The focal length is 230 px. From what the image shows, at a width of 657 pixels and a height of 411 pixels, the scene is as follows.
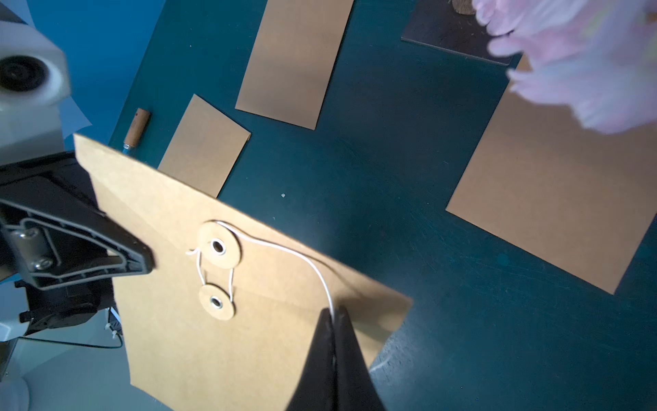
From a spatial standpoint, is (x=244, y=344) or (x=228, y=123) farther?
(x=228, y=123)

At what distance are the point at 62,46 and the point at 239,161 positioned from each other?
0.445 meters

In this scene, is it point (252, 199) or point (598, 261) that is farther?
point (252, 199)

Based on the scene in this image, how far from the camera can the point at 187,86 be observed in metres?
0.492

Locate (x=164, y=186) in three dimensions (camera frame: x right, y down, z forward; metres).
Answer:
(-0.077, -0.002, 0.108)

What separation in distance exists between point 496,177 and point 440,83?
5.40 inches

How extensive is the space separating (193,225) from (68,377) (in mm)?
760

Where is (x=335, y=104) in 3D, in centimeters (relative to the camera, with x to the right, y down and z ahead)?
(1.1, -12.9, 36.8)

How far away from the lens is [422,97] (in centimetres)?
32.4

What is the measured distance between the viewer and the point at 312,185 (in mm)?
367

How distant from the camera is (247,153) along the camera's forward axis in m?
0.416

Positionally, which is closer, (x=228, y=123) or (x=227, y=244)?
(x=227, y=244)

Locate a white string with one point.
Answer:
(284, 249)

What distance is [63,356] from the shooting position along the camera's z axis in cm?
53.5

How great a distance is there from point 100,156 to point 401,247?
11.91 inches

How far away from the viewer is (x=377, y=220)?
327 millimetres

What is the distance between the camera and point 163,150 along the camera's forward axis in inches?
19.51

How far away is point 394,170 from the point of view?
32.6cm
